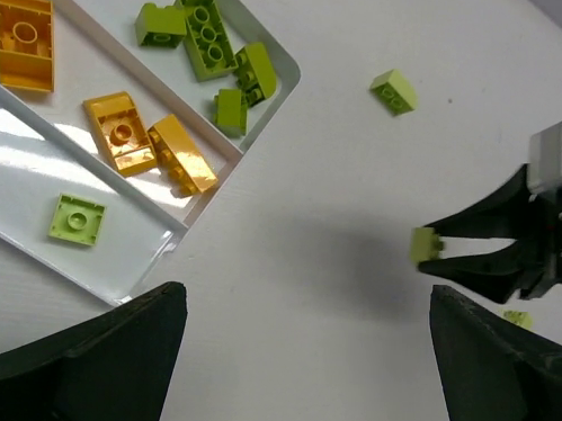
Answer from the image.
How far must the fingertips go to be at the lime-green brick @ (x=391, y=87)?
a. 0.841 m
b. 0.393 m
b
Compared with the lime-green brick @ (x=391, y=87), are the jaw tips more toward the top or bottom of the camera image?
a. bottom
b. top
a
